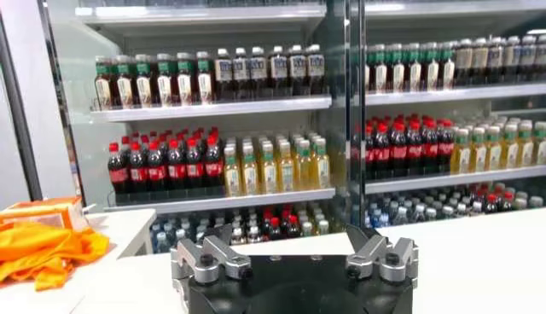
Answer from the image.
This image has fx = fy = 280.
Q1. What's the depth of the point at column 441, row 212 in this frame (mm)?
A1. approx. 1221 millimetres

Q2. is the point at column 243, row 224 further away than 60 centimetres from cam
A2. yes

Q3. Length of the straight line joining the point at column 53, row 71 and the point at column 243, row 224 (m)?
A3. approx. 0.854 metres

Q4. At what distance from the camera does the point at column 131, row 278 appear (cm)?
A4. approx. 49.8 centimetres

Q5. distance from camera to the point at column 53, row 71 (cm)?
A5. approx. 88.8 centimetres

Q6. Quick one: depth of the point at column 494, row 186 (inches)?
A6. approx. 55.1 inches

